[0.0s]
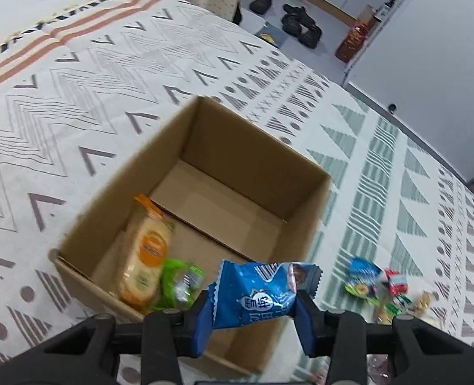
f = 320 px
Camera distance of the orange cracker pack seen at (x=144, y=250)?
Approximately 24.5 centimeters.
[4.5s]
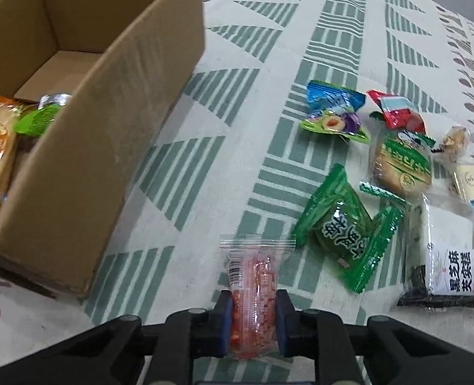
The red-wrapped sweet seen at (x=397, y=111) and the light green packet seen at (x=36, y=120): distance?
Roughly 25.3 centimeters in a straight line.
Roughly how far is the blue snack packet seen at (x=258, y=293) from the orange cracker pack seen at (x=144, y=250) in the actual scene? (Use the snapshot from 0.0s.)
Just about 14.3 centimeters.
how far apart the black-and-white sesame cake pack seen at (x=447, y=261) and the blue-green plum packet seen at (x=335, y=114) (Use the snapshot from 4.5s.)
Around 11.8 centimeters, point to point.
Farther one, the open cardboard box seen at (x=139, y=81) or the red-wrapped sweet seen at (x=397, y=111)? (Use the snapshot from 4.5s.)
Farther: the red-wrapped sweet
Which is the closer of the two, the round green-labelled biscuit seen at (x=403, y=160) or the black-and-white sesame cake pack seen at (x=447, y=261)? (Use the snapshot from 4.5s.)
The black-and-white sesame cake pack, by the look of it.
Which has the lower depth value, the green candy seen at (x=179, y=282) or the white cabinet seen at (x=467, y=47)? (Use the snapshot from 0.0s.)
The green candy is nearer.
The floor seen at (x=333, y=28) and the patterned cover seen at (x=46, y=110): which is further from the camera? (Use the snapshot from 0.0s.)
My answer is the floor.
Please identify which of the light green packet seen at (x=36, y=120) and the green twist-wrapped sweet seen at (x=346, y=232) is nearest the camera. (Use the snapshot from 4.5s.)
The closer one is the green twist-wrapped sweet.
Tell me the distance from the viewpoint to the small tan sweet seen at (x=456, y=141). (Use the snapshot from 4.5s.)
About 20.4 centimeters from the camera.
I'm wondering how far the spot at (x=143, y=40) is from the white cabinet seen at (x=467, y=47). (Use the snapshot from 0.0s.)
They're about 137.4 centimeters apart.
